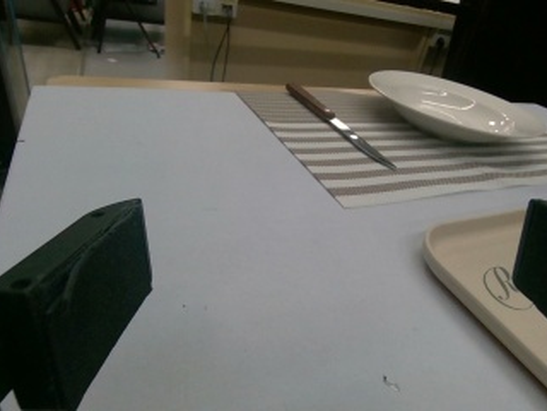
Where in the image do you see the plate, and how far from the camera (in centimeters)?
[453,107], 50.4 centimeters

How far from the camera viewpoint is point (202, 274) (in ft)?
0.639

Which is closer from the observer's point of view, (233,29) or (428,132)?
(428,132)

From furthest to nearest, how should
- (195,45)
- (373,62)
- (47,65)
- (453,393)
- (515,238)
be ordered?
(47,65), (373,62), (195,45), (515,238), (453,393)

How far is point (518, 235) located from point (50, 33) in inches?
148.02

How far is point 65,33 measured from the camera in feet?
10.378

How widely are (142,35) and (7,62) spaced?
243.1 centimetres

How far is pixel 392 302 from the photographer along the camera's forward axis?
195 mm

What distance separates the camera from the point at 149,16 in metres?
3.030

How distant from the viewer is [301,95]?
44.7 centimetres

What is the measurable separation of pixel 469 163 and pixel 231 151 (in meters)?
0.246

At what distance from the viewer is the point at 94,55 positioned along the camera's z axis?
2.809 metres

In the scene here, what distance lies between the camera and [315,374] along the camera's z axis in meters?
0.156

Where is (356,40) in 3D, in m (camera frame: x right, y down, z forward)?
(0.418, -0.829, 1.841)

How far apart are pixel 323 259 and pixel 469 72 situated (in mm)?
1385

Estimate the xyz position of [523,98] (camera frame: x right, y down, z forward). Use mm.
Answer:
(760, -324, 1080)

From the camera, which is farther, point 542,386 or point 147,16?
point 147,16

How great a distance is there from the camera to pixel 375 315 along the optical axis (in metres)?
0.186
